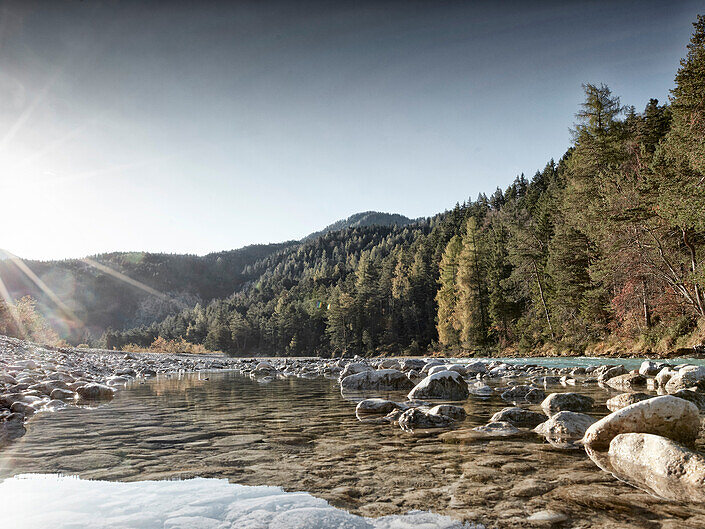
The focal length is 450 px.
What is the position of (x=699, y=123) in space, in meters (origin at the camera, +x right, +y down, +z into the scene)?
(11.66, -4.73, 13.91)

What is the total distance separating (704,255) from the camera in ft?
69.0

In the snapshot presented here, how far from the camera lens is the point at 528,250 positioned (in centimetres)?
3728

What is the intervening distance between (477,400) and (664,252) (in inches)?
743

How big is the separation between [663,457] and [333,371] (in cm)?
2075

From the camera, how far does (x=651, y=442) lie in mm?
3334

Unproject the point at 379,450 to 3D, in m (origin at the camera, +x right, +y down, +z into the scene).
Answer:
(0.32, 1.95, 4.77)

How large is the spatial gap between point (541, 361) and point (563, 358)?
2797mm

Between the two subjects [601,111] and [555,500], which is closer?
[555,500]

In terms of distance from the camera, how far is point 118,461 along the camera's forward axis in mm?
4709

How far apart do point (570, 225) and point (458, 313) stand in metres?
19.1

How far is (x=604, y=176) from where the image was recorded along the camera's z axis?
2813 centimetres

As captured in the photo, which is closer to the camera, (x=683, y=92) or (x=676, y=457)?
(x=676, y=457)

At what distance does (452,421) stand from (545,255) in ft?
116

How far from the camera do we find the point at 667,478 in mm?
2954

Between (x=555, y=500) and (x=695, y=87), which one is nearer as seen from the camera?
(x=555, y=500)

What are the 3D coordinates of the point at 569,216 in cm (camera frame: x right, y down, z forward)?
(1605, -352, 3163)

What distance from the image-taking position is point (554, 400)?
705 centimetres

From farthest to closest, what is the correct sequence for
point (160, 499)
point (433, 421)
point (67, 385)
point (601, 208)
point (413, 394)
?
point (601, 208), point (67, 385), point (413, 394), point (433, 421), point (160, 499)

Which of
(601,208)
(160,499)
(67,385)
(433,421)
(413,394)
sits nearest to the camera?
(160,499)

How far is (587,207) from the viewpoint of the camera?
29.5m

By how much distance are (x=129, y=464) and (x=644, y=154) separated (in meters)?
29.3

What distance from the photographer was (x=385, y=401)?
7765mm
